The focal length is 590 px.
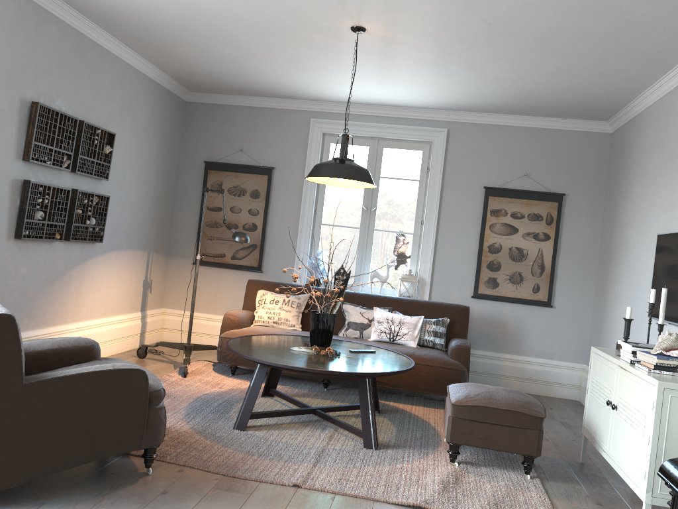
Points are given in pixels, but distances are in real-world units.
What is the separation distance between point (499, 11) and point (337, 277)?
11.0 feet

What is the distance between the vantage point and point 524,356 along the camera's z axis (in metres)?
5.88

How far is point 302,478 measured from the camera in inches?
117

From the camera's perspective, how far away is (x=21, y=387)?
2422mm

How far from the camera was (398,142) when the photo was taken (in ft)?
20.2

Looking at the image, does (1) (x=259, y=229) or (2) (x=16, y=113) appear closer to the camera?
(2) (x=16, y=113)

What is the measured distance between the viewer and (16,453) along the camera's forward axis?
2420 millimetres

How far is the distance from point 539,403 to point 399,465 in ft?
3.10

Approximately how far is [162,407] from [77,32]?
315cm

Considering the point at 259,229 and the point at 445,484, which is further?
the point at 259,229

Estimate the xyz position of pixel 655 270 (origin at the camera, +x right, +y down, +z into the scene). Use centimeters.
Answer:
(225, 14, 419)

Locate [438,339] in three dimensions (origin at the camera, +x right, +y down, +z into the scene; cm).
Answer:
(88, 78, 521)

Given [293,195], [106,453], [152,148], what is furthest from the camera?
[293,195]

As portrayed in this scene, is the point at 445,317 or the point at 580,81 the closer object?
the point at 580,81

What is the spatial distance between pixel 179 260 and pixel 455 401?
3.97 metres

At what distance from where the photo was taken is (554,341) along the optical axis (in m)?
5.84

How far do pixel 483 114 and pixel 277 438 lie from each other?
12.8 feet

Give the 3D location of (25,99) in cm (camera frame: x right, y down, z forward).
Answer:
(-215, -103, 403)

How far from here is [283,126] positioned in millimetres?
6312

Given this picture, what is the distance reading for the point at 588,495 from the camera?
3.26 meters

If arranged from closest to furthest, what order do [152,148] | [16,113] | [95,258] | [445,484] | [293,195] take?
[445,484] < [16,113] < [95,258] < [152,148] < [293,195]

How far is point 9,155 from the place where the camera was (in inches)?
155

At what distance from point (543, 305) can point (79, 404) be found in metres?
4.53
